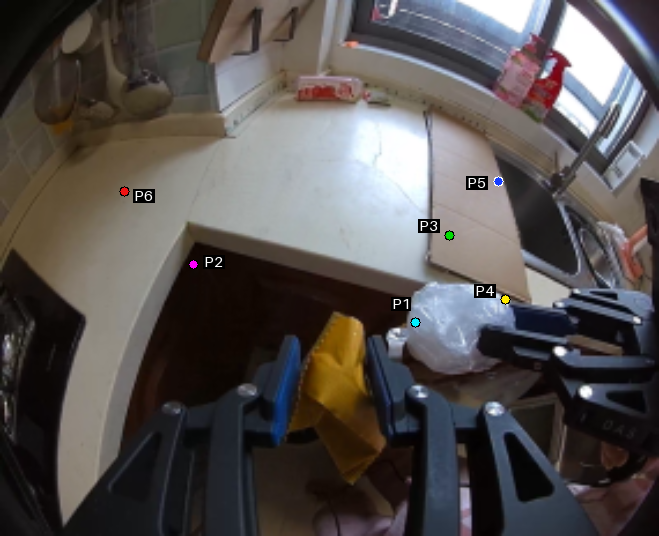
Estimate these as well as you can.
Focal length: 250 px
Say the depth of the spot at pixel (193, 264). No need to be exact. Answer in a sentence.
It's roughly 33 cm from the lens.

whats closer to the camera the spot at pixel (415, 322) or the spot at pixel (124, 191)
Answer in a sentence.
The closer one is the spot at pixel (415, 322).

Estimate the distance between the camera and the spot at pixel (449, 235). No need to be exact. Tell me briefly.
Estimated at 28 cm.

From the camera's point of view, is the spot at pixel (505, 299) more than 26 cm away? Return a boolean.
False

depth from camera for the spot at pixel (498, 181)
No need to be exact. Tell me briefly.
Maybe 38 cm.

